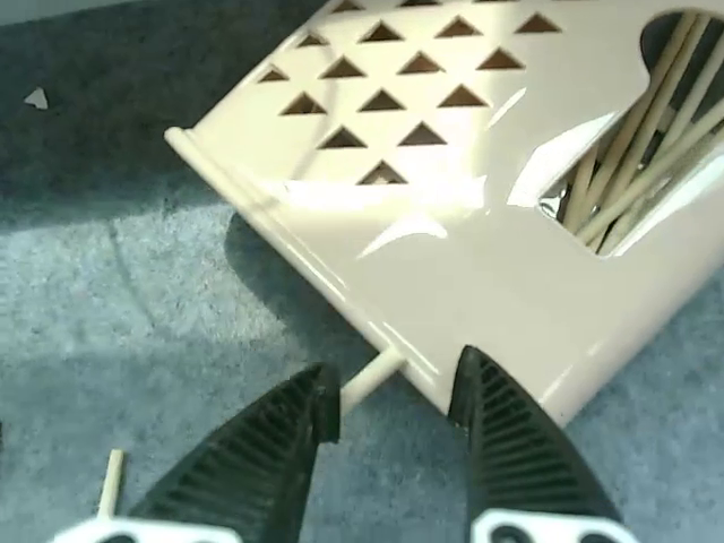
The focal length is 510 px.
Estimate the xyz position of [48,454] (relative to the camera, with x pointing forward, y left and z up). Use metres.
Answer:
(0.193, 0.123, -0.068)

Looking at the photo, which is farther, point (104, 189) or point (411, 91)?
point (104, 189)

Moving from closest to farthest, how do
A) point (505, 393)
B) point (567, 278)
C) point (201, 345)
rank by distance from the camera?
point (505, 393), point (567, 278), point (201, 345)

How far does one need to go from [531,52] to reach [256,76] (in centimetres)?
8.8

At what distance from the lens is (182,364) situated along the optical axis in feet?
0.629

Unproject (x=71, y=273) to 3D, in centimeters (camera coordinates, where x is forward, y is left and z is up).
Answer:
(20.2, 11.9, 0.0)

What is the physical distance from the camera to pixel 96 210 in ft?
0.670

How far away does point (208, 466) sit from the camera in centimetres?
8.9

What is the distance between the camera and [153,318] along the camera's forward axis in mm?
196

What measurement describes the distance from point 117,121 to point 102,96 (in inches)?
0.53

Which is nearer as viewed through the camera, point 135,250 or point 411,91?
point 411,91

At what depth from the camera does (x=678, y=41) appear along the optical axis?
6.88 inches

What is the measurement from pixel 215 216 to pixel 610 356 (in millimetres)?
147

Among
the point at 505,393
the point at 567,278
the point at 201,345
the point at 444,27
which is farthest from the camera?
the point at 201,345

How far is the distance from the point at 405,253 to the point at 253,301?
74 millimetres

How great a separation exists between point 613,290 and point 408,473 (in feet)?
0.303

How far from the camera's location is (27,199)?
20.8 centimetres

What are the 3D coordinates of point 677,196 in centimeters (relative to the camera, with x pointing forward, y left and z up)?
(14.8, -8.7, 2.2)

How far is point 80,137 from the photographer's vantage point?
0.689 ft

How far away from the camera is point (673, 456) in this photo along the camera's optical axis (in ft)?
0.557

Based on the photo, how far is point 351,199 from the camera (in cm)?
15.0

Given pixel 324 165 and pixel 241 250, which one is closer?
pixel 324 165
